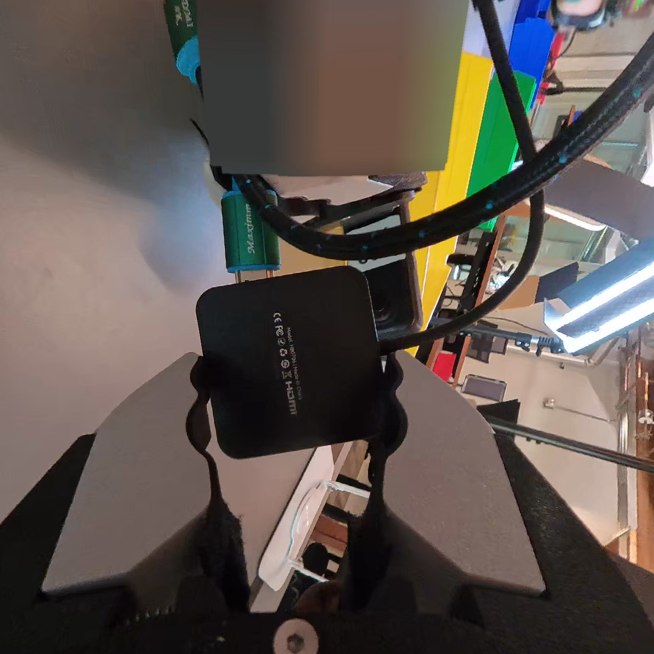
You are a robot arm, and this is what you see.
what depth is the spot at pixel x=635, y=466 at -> around 153cm
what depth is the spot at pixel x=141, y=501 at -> around 7cm
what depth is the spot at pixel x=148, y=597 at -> around 6cm
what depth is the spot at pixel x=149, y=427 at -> around 9cm
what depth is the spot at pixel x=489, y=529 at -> around 7cm
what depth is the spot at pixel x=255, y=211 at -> around 14cm
